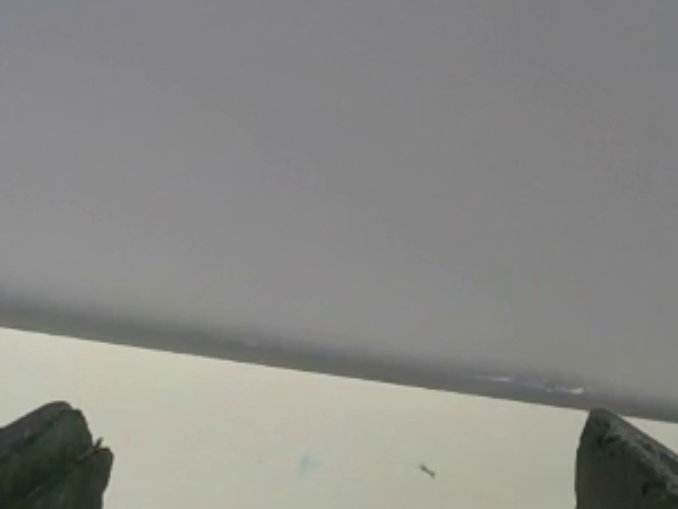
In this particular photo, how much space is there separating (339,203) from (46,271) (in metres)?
0.176

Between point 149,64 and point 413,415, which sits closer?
point 149,64

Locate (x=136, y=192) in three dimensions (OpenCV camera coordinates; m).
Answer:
(-0.110, -0.033, 0.537)

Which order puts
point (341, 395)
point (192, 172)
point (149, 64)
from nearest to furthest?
point (149, 64), point (192, 172), point (341, 395)

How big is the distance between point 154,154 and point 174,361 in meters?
0.141

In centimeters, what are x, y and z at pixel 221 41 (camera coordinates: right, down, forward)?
(-5.6, -10.1, 47.6)

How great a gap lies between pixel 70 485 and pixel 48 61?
0.379m

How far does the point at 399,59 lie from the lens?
48.8cm

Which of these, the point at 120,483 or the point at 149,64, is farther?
the point at 120,483

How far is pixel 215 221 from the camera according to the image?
1.821ft

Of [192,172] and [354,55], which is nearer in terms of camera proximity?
[354,55]

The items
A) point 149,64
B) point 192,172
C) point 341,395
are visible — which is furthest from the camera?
point 341,395

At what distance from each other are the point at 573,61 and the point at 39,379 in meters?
0.342

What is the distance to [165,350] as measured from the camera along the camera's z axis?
2.055ft

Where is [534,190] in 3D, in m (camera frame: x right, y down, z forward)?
(0.111, -0.036, 0.554)

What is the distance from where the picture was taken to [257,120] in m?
0.508

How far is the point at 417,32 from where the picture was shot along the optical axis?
1.568 ft

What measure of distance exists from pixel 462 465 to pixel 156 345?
209 millimetres

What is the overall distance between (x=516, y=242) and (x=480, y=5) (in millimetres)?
163

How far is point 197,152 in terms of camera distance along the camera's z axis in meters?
0.520

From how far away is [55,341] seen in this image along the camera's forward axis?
582 millimetres

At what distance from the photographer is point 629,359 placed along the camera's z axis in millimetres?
671

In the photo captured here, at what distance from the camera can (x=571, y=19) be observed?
478 millimetres
